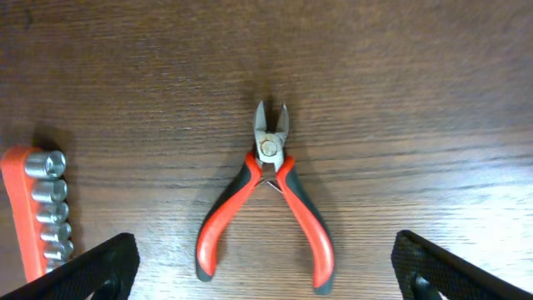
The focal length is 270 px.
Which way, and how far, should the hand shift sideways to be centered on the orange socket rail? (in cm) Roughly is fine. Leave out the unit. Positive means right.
-13
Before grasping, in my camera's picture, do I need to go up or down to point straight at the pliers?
up
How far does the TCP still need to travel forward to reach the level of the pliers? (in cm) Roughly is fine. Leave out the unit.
5
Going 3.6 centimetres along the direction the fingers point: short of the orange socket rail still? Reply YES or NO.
YES
